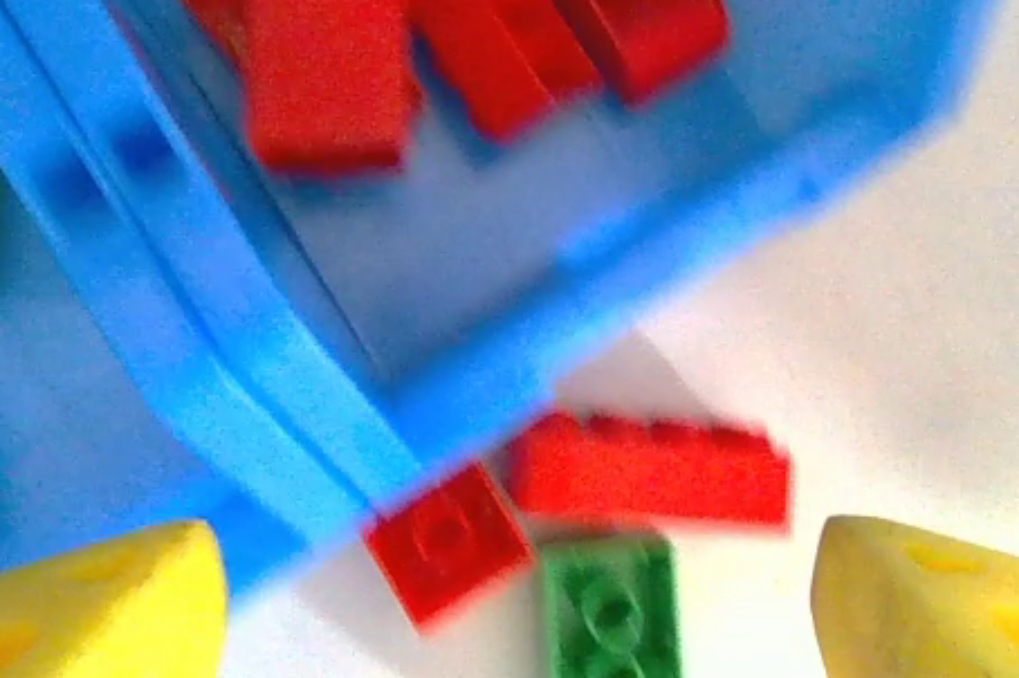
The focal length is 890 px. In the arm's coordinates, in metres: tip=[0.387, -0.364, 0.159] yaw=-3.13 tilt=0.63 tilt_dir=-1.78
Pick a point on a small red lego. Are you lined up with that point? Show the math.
Small red lego: at (441, 544)
Going straight down, the gripper lands at: (453, 481)
Offset right in the image ≈ 0.000 m
Offset up in the image ≈ -0.017 m
Image right, in the arm's axes = (cos(yaw), sin(yaw)) = (cos(-3.13), sin(-3.13)) = (-1.000, -0.012)
Image up, in the arm's axes = (-sin(yaw), cos(yaw)) = (0.012, -1.000)
Move = offset right · image right + offset up · image up = 0.000 · (-1.000, -0.012) + (-0.017) · (0.012, -1.000) = (0.000, 0.017) m
Target = tip + move = (0.387, -0.364) + (0.000, 0.017) = (0.387, -0.347) m
Distance to move = √(0.000² + 0.017²) = 0.017 m
Lined up (within 0.02 m)? 0.017 < 0.02, so yes
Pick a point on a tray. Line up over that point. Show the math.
Tray: at (773, 203)
Going straight down, the gripper lands at: (453, 481)
Offset right in the image ≈ 0.068 m
Offset up in the image ≈ 0.056 m
Image right, in the arm's axes = (cos(yaw), sin(yaw)) = (cos(-3.13), sin(-3.13)) = (-1.000, -0.012)
Image up, in the arm's axes = (-sin(yaw), cos(yaw)) = (0.012, -1.000)
Move = offset right · image right + offset up · image up = 0.068 · (-1.000, -0.012) + 0.056 · (0.012, -1.000) = (-0.067, -0.057) m
Target = tip + move = (0.387, -0.364) + (-0.067, -0.057) = (0.320, -0.421) m
Distance to move = √((-0.067)² + (-0.057)²) = 0.088 m
Lined up before moving (within 0.02 m)? 0.088 ≥ 0.02, so no
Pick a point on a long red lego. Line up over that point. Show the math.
Long red lego: at (647, 468)
Going straight down, the gripper lands at: (453, 481)
Offset right in the image ≈ 0.046 m
Offset up in the image ≈ -0.001 m
Image right, in the arm's axes = (cos(yaw), sin(yaw)) = (cos(-3.13), sin(-3.13)) = (-1.000, -0.012)
Image up, in the arm's axes = (-sin(yaw), cos(yaw)) = (0.012, -1.000)
Move = offset right · image right + offset up · image up = 0.046 · (-1.000, -0.012) + (-0.001) · (0.012, -1.000) = (-0.046, 0.000) m
Target = tip + move = (0.387, -0.364) + (-0.046, 0.000) = (0.341, -0.364) m
Distance to move = √((-0.046)² + 0.000²) = 0.046 m
Lined up before moving (within 0.02 m)? 0.046 ≥ 0.02, so no
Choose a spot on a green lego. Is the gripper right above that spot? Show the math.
Green lego: at (611, 665)
Going straight down, the gripper lands at: (453, 481)
Offset right in the image ≈ 0.039 m
Offset up in the image ≈ -0.046 m
Image right, in the arm's axes = (cos(yaw), sin(yaw)) = (cos(-3.13), sin(-3.13)) = (-1.000, -0.012)
Image up, in the arm's axes = (-sin(yaw), cos(yaw)) = (0.012, -1.000)
Move = offset right · image right + offset up · image up = 0.039 · (-1.000, -0.012) + (-0.046) · (0.012, -1.000) = (-0.040, 0.046) m
Target = tip + move = (0.387, -0.364) + (-0.040, 0.046) = (0.347, -0.318) m
Distance to move = √((-0.040)² + 0.046²) = 0.061 m
Lined up (within 0.02 m)? 0.061 ≥ 0.02, so no
